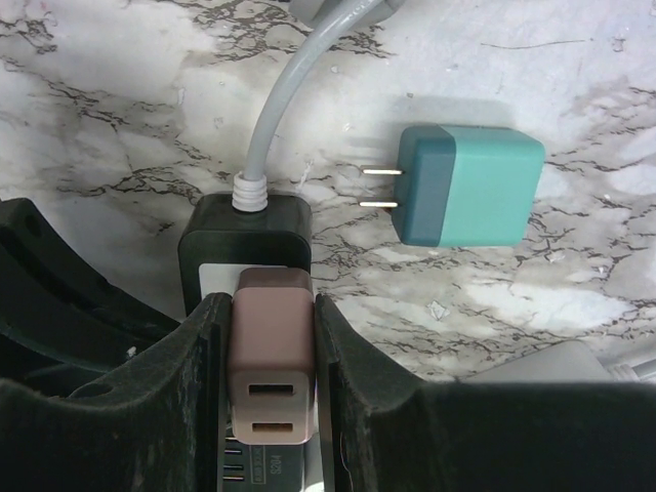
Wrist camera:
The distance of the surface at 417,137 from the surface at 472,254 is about 0.068 m.
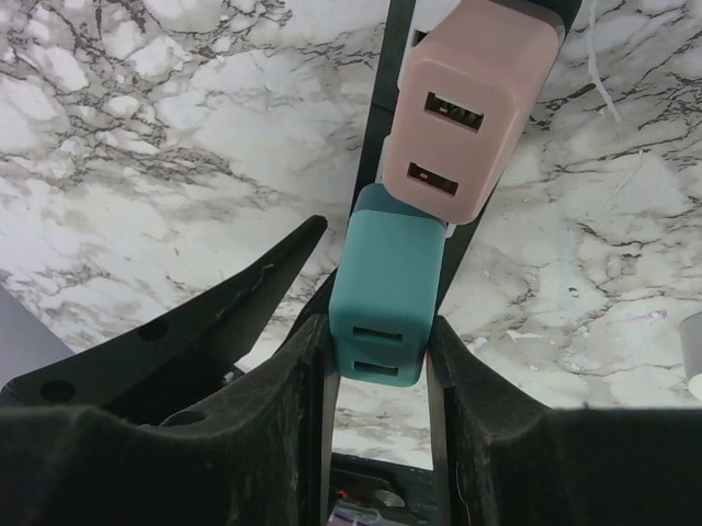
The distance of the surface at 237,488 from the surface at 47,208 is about 0.352 m.
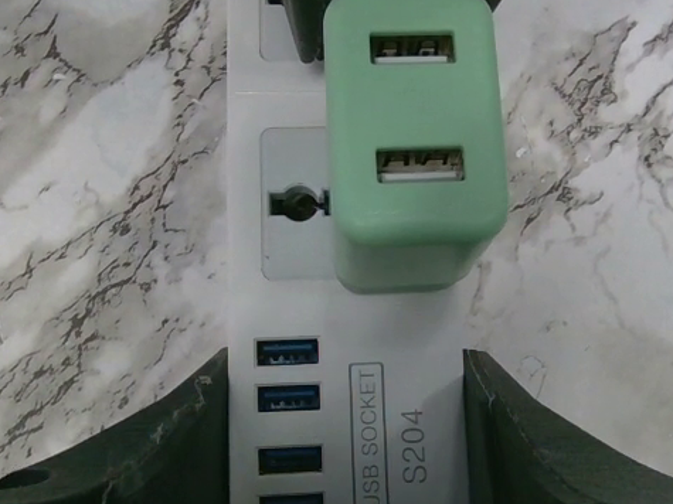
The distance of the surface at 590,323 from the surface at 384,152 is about 0.105 m.
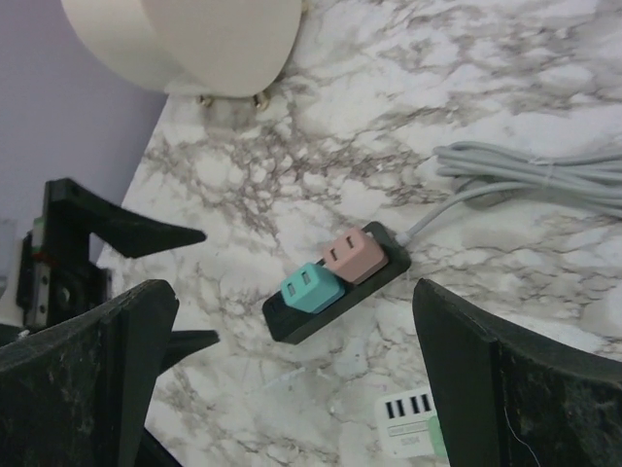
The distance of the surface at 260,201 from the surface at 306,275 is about 0.190 m.
